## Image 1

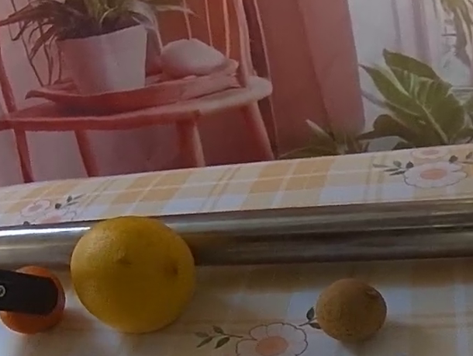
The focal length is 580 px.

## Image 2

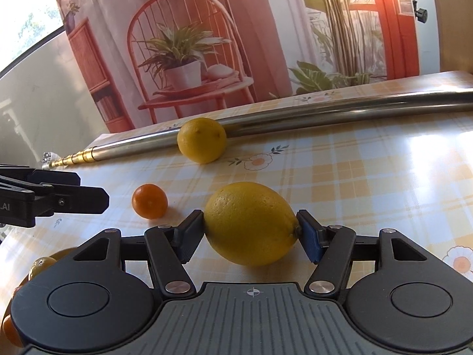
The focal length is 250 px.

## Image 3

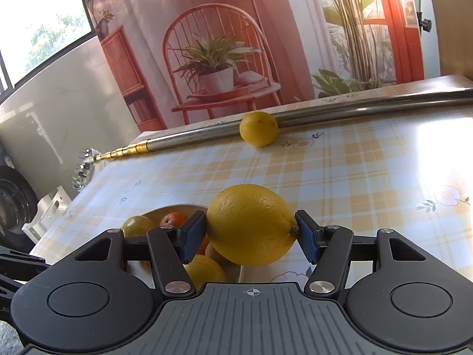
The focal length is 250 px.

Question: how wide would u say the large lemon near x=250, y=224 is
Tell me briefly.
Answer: Somewhere near 0.047 m.

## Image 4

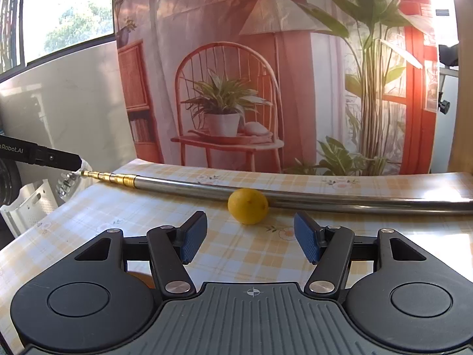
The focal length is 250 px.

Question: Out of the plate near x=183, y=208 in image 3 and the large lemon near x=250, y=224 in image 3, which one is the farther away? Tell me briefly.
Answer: The plate lies farther out.

